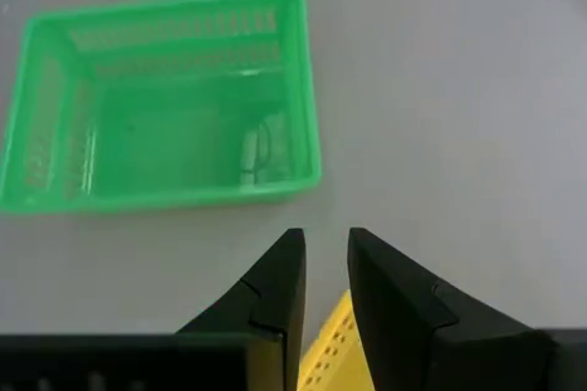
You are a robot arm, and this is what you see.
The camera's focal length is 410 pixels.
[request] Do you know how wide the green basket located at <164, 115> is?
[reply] 151 mm
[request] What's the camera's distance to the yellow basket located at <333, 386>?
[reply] 207 mm
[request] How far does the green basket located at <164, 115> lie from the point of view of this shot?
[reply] 258 mm
